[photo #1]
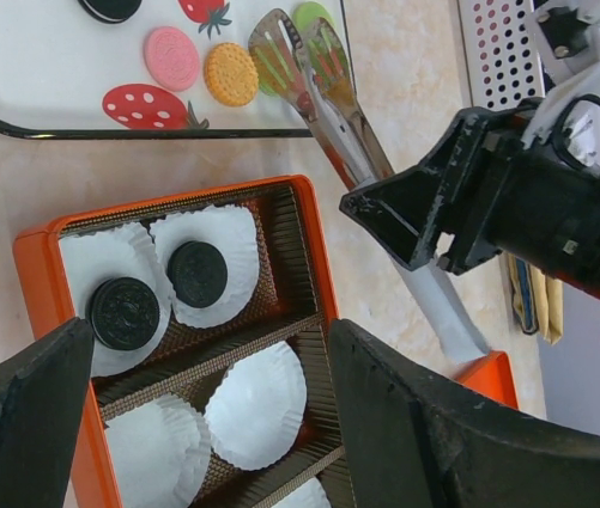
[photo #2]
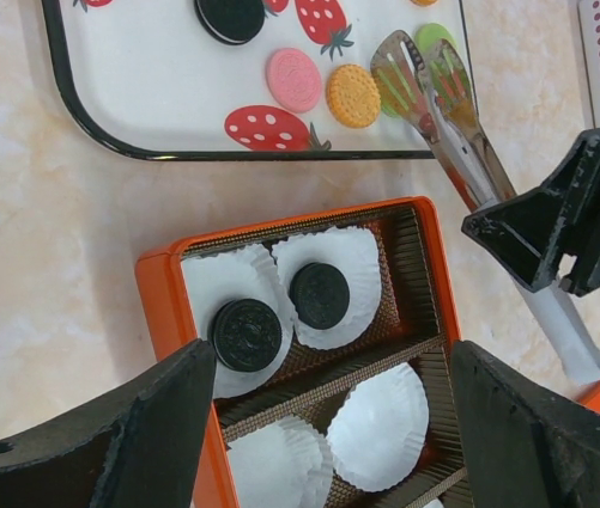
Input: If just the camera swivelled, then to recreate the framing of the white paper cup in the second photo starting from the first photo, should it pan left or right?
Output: Left.
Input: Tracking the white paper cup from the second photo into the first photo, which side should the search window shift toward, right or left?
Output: Left.
